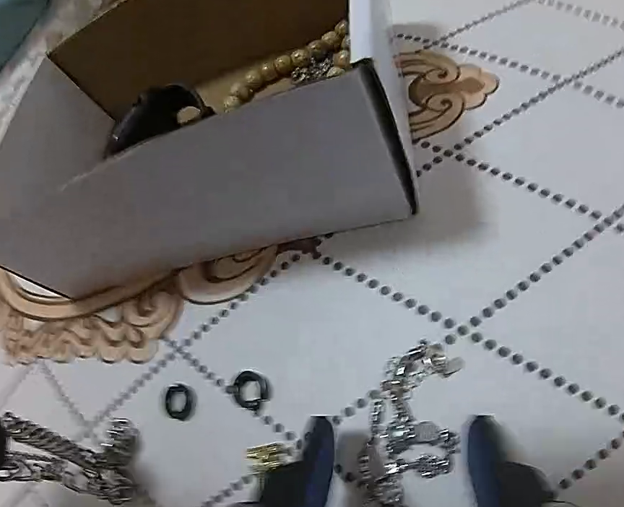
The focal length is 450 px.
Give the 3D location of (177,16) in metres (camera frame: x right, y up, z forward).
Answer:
(-0.072, 0.119, 0.193)

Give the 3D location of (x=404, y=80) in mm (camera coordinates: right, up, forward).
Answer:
(37, 76, 181)

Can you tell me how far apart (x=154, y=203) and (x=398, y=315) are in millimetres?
87

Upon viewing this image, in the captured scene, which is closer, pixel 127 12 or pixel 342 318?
pixel 342 318

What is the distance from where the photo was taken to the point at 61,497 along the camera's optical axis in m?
0.165

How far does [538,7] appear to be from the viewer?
0.177 metres

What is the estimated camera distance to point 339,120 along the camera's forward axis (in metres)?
0.108

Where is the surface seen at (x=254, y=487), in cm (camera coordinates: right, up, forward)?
(-2.2, -7.6, 13.4)

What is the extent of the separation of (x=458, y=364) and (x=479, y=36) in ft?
0.491

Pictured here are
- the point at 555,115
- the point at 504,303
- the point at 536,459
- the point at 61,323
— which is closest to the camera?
the point at 536,459

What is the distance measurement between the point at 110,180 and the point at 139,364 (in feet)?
0.272

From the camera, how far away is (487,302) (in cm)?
13.0

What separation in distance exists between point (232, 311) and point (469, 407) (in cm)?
9.1

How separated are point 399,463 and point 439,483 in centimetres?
1.4

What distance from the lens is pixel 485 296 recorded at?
0.131m

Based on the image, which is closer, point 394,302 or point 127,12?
point 394,302

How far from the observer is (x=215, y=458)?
143 millimetres

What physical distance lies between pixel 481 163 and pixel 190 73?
164 millimetres

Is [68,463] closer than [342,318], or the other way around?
[342,318]

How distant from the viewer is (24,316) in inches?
8.80

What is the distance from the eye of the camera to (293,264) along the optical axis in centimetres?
16.2

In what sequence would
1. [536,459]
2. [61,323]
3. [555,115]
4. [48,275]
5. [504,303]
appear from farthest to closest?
[61,323] > [48,275] > [555,115] > [504,303] > [536,459]

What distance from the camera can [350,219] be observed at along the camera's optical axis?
0.152m
